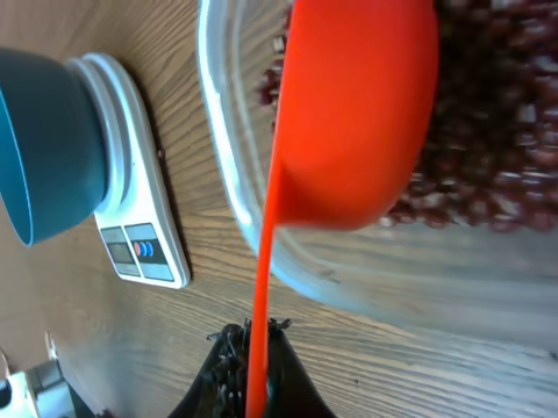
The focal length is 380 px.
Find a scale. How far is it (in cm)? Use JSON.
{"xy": [134, 218], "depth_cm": 33.8}
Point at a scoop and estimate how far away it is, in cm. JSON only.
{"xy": [356, 96], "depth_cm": 8.8}
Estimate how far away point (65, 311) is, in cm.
78.3
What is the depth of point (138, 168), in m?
0.307
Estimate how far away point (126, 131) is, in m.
0.301
